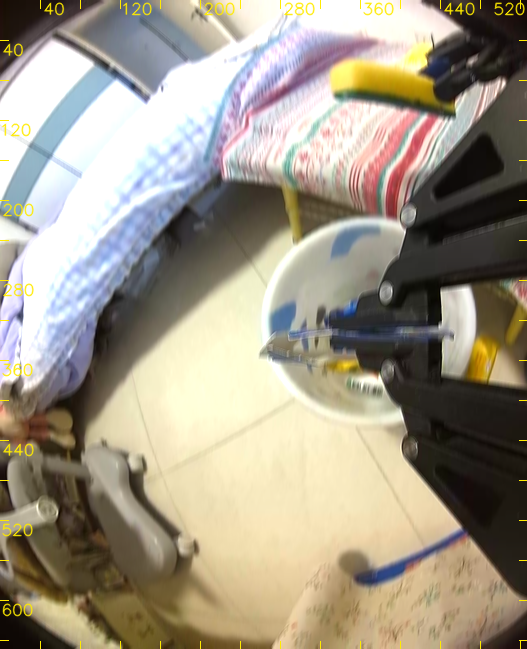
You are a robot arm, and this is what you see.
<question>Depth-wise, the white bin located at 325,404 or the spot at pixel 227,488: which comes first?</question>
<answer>The white bin located at 325,404.</answer>
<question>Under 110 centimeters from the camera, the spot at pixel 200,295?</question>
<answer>Yes.</answer>
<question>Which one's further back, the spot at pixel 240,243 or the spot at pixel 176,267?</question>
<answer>The spot at pixel 176,267.</answer>
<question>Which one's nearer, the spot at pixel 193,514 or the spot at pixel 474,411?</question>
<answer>The spot at pixel 474,411.</answer>
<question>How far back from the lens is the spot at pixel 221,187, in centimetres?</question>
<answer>About 87.4 centimeters.</answer>
